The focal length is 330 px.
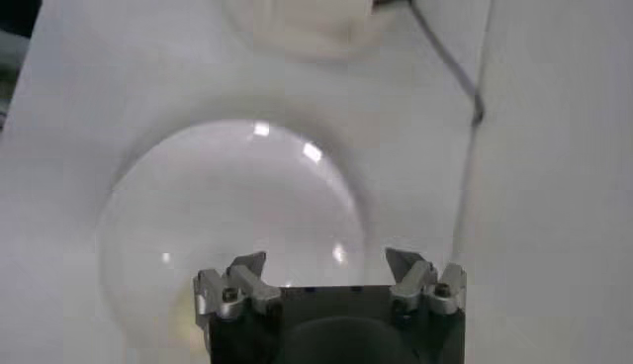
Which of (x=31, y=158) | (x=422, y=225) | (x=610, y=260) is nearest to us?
(x=610, y=260)

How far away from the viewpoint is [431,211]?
1.588 feet

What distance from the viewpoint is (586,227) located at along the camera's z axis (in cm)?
33.6

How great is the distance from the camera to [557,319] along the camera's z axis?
339 mm

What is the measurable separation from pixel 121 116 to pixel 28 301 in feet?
0.745

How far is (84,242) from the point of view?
370 millimetres

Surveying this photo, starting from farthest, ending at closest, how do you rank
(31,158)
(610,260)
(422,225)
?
(422,225), (31,158), (610,260)

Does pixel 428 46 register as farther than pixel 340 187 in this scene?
Yes

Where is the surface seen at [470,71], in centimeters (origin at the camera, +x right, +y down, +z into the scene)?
(24.2, -18.5, 51.7)

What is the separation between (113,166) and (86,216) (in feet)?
0.208

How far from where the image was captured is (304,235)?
430 millimetres

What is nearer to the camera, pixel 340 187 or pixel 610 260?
pixel 610 260

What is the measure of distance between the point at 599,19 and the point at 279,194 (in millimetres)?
437

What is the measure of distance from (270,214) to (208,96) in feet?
0.557

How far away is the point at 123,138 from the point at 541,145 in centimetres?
51.8

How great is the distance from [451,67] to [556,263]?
31.7cm

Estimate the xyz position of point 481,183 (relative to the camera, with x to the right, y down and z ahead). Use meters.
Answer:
(0.253, -0.007, 0.506)

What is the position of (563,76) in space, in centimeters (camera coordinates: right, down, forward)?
(30.6, -13.9, 40.4)

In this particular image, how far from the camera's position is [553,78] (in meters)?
0.418

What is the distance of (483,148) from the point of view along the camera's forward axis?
51.3 cm

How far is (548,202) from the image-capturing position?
0.384 meters

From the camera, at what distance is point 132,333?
14.39 inches

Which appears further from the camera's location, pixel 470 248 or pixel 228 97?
pixel 470 248
